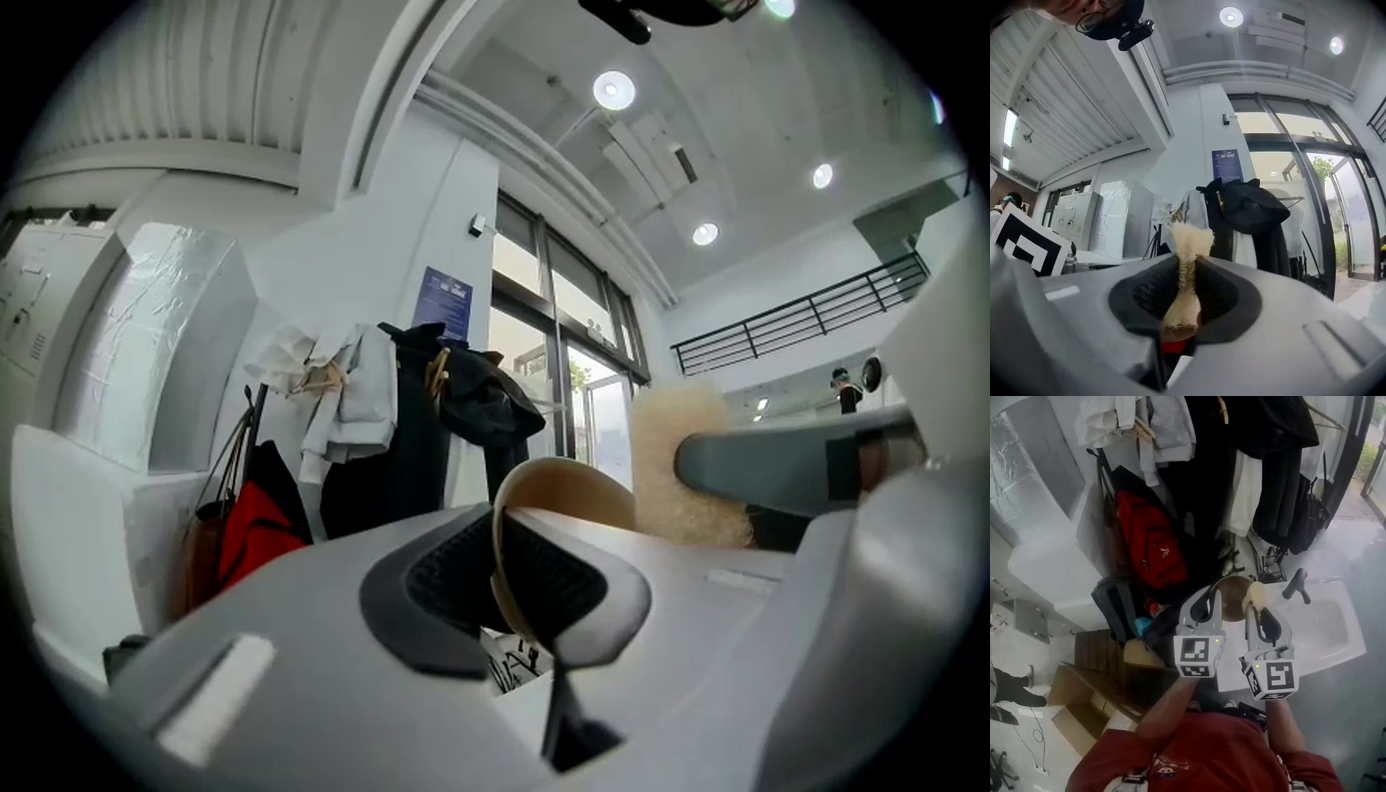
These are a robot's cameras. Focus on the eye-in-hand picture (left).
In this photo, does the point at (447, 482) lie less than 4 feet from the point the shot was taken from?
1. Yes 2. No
1.
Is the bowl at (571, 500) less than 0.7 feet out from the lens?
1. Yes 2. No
1.
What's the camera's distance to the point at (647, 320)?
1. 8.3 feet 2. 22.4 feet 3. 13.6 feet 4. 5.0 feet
3.
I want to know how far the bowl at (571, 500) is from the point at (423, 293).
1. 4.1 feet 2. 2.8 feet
1.
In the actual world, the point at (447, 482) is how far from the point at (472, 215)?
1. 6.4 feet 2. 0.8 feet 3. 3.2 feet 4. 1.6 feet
1.
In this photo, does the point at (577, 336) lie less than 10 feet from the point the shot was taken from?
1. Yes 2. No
1.
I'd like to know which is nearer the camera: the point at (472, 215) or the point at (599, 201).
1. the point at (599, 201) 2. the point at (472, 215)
2.
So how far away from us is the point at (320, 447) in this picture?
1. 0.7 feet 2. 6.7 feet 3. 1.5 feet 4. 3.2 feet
3.
